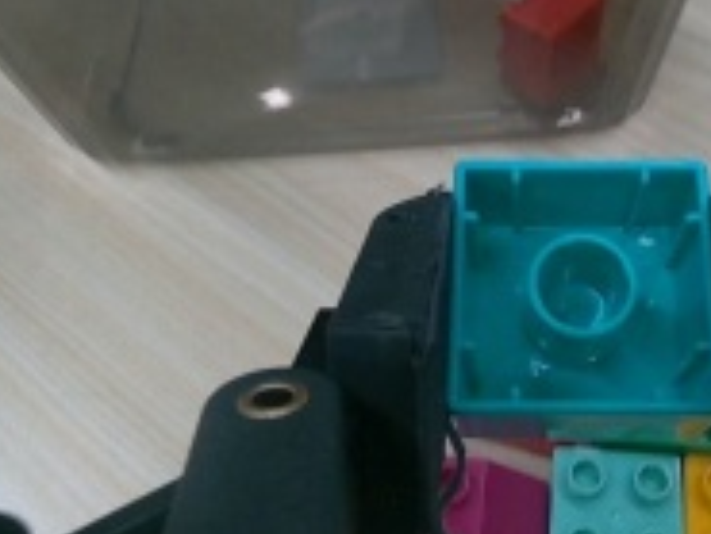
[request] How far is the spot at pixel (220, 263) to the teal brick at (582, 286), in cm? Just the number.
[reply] 18.8
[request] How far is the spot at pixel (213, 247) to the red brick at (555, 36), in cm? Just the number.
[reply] 12.3
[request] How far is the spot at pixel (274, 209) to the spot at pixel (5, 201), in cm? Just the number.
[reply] 8.6
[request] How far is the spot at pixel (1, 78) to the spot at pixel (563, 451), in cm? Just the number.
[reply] 23.6
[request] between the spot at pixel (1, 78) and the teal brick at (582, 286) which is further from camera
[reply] spot at pixel (1, 78)
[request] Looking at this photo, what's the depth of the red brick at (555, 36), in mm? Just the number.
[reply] 225
